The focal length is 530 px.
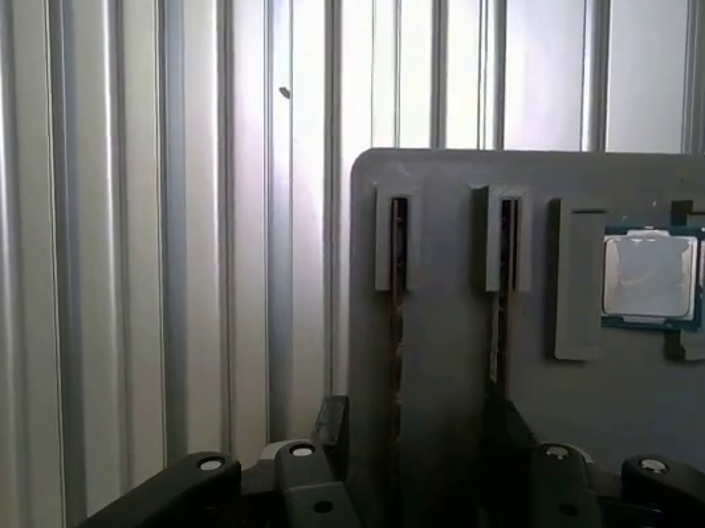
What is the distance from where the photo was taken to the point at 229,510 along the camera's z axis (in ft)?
0.330

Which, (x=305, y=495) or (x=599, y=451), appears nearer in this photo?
(x=305, y=495)

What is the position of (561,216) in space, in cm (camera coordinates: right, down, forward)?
(7.3, -1.7, 18.0)

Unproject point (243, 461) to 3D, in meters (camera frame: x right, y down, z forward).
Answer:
(-0.042, 0.077, 0.205)

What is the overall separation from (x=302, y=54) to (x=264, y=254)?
0.076 meters

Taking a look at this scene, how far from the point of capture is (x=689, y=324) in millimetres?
179

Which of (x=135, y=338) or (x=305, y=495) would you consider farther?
(x=135, y=338)

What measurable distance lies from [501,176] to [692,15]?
9.7 centimetres

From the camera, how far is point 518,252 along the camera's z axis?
169 mm

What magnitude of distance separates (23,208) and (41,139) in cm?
2.7

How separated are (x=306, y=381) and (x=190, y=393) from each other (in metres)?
0.045

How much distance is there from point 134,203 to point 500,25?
15.2cm

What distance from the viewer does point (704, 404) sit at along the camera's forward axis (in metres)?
0.190

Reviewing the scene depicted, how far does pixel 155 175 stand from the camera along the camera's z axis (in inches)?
7.86

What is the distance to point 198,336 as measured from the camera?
0.203 m

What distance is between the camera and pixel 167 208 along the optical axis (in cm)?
20.0

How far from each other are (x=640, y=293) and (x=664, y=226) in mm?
27

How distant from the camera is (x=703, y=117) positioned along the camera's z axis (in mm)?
191

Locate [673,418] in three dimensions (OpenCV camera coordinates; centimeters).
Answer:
(12.2, 5.9, 19.1)

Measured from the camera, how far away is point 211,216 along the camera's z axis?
20.0cm

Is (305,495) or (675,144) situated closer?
(305,495)
